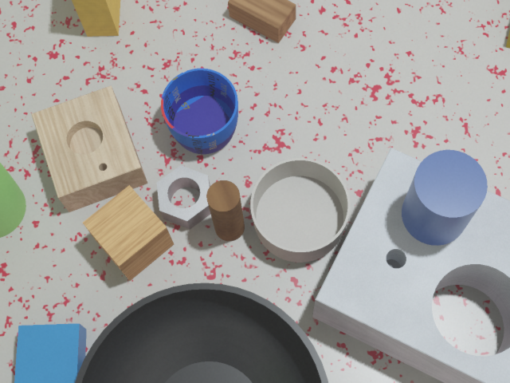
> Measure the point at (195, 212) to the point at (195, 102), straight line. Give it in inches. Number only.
3.2
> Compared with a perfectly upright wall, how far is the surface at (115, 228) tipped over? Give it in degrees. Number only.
90
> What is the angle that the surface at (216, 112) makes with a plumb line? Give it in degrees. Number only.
90
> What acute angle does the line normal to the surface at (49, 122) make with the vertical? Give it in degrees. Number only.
0
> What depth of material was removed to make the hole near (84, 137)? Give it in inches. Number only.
0.4
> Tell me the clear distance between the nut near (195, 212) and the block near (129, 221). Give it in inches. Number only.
0.2
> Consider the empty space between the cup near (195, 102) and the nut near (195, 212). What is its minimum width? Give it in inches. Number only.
0.5
